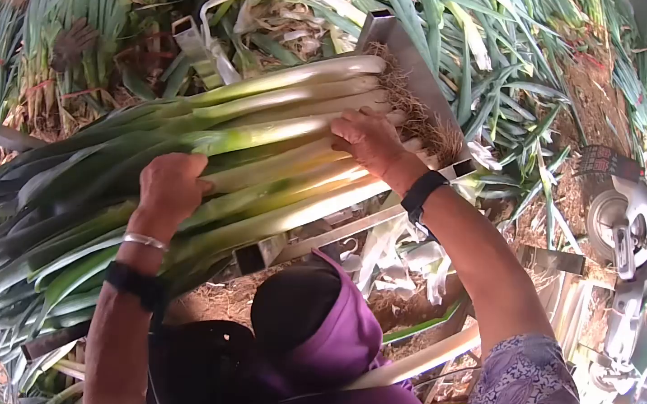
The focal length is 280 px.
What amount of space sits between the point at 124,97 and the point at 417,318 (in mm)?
1025

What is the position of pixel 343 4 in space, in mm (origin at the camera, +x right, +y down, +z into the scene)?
(61, -495, 566)

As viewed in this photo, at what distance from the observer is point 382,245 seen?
652 millimetres

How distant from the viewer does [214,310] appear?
0.649m

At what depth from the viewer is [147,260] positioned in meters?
0.226

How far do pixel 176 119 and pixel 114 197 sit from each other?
0.488 feet

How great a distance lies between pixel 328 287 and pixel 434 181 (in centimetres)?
17.3

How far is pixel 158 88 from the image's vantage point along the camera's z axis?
0.642 m

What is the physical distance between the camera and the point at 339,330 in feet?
0.809

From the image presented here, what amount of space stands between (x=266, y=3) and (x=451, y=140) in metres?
0.636

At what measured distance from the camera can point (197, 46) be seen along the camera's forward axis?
28.0 centimetres

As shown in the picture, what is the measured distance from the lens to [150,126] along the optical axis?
1.180ft

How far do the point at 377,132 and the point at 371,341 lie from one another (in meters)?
0.259

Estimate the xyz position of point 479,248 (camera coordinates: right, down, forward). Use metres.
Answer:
(0.158, 0.046, 0.246)

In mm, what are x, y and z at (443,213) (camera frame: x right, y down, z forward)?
(134, 12, 290)

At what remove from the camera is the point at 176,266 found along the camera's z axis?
1.007 ft

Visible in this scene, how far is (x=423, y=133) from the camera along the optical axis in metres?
0.419

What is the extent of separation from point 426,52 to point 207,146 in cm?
57.6
